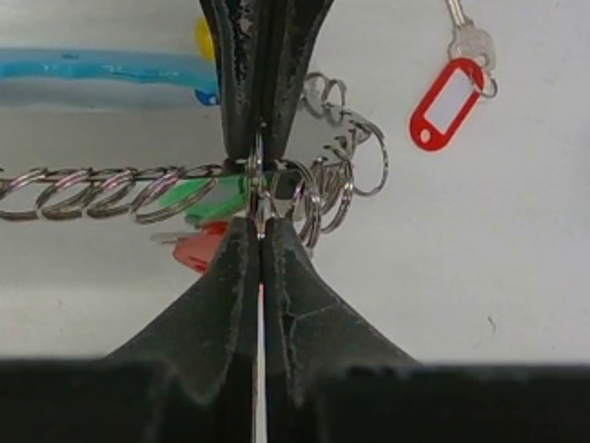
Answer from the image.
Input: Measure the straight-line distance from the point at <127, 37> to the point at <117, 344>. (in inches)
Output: Around 4.6 inches.
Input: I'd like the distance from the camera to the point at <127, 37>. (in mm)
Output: About 261 millimeters.
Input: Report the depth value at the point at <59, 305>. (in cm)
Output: I'd say 26.0 centimeters.
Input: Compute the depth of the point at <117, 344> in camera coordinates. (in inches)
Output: 10.6 inches.
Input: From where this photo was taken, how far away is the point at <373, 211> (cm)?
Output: The depth is 31.2 centimeters.
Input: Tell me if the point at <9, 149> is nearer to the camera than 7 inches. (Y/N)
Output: N
